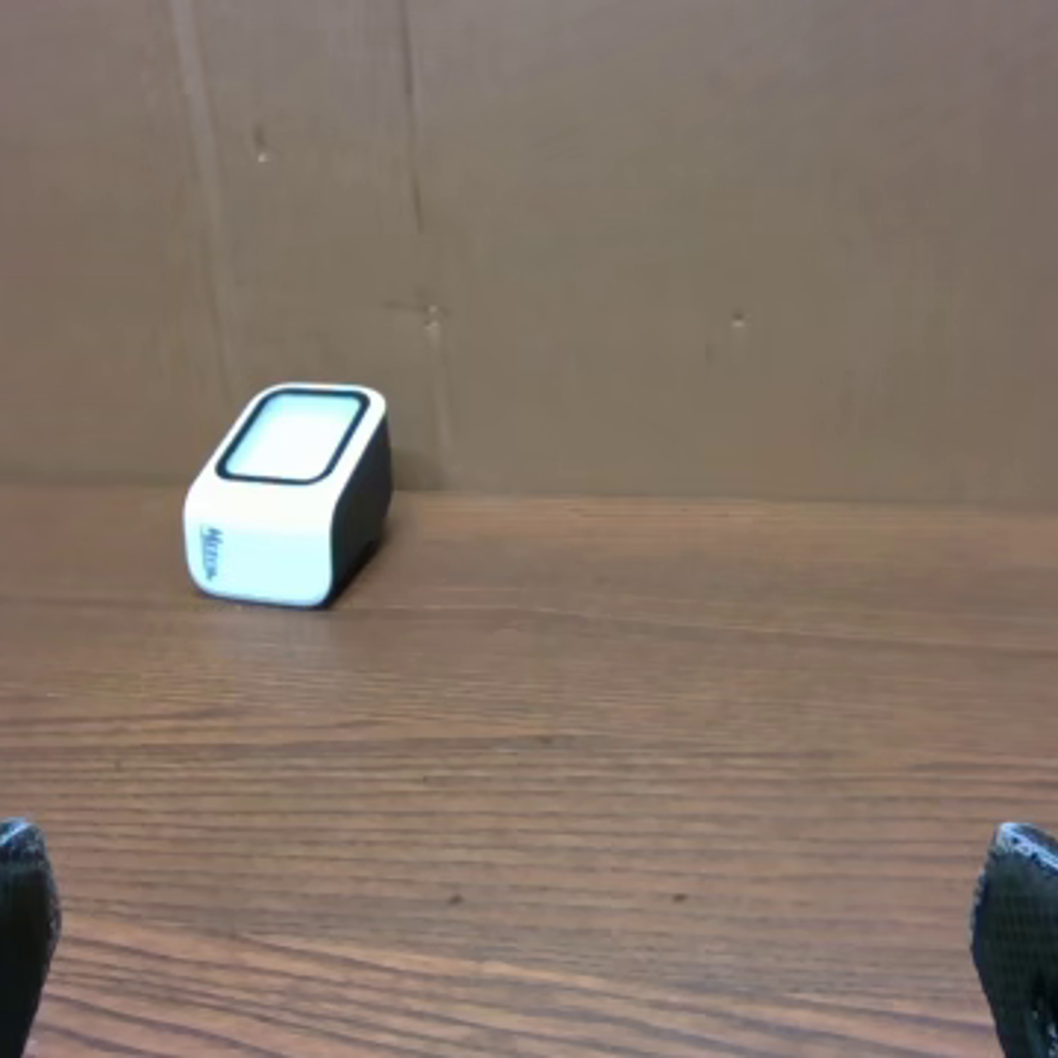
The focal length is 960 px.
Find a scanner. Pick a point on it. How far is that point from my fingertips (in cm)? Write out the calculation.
Where the fingertips would meet: pixel (505, 874), depth ~ 9.5 cm
Scanner: pixel (286, 498), depth ~ 50.7 cm
Ahead = object depth - fingertip depth = 50.7 - 9.5 = 41.2 cm
Right of the fingertips ~ -11.7 cm
Down from the fingertips ~ -4.9 cm
Total distance = sqrt(ahead**2 + right**2 + down**2) = sqrt(41.2**2 + (-11.7)**2 + (-4.9)**2) = 43.1 cm
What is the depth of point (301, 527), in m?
0.502
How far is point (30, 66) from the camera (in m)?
0.601
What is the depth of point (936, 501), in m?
0.607
